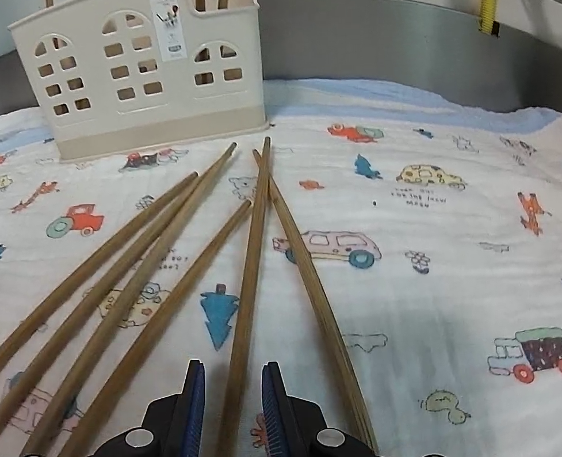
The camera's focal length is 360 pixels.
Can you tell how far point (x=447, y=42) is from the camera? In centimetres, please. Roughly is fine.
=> Point (x=447, y=42) sits about 33 centimetres away.
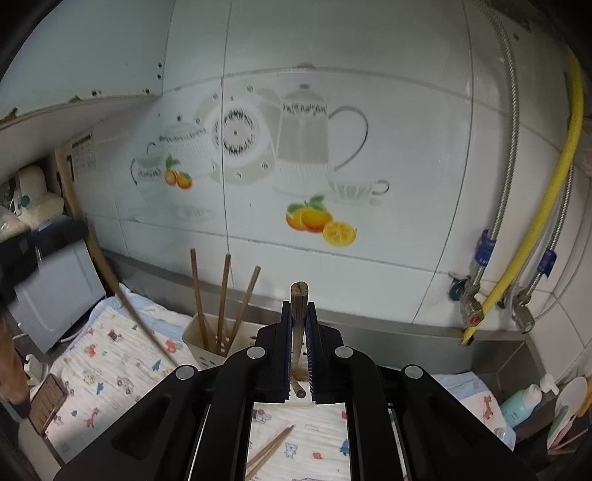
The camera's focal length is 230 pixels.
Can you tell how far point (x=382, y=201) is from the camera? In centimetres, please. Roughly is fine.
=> Point (x=382, y=201) sits about 27 centimetres away.
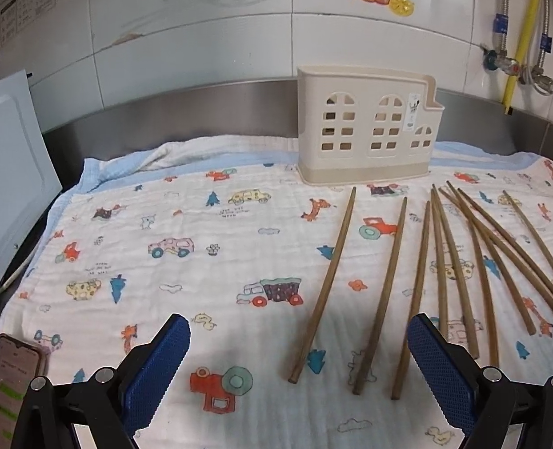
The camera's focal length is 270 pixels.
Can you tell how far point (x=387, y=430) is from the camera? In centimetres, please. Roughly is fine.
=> Point (x=387, y=430) sits about 13 centimetres away.
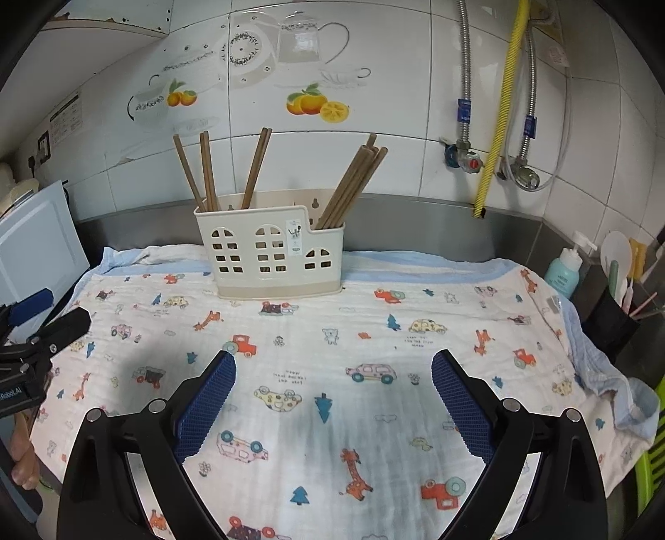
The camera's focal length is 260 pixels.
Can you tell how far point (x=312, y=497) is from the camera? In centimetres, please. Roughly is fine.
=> Point (x=312, y=497) sits about 16 centimetres away.
